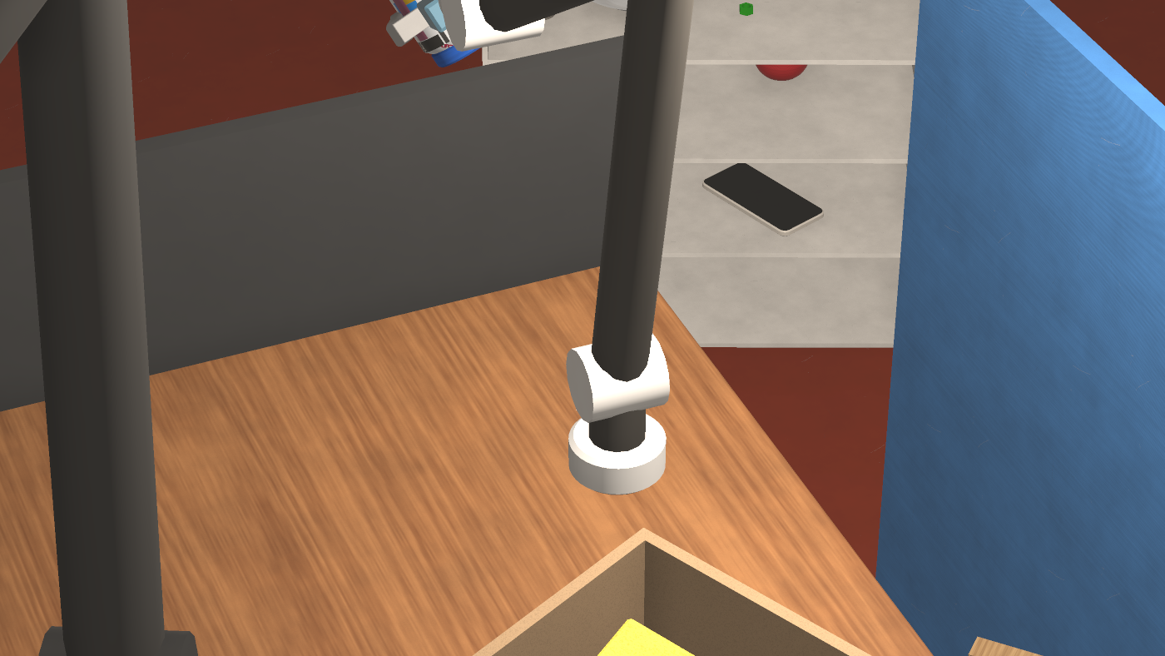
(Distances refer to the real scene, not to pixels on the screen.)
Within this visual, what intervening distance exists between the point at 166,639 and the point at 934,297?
1.035 m

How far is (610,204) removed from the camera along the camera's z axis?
88.39 inches

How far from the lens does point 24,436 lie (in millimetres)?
2492

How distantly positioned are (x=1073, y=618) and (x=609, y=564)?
2.227ft

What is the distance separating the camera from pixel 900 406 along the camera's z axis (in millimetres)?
2944

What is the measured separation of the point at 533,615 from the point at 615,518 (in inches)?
11.26

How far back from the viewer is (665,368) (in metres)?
2.382

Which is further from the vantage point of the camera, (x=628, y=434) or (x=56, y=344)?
(x=628, y=434)

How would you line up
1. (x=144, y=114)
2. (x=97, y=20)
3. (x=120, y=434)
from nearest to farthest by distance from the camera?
1. (x=97, y=20)
2. (x=120, y=434)
3. (x=144, y=114)

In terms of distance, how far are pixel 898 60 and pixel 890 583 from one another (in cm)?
71.2

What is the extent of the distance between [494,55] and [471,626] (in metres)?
1.311

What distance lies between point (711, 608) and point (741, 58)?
140.4 centimetres

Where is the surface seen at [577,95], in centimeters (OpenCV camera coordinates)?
(-0.4, -20.4, 257.4)

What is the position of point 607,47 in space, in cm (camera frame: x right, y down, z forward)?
(2.1, -24.4, 256.5)

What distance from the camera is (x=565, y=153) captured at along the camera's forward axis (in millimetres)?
2604

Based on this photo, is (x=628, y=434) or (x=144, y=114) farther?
(x=144, y=114)

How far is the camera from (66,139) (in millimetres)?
1829

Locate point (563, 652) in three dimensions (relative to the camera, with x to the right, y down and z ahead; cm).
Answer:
(-1.4, 24.0, 217.1)

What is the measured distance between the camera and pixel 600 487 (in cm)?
242.2

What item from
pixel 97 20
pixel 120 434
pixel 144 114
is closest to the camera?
pixel 97 20

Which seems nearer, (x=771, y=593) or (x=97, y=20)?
(x=97, y=20)

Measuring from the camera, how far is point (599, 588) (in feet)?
7.134

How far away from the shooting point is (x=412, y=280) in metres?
2.616
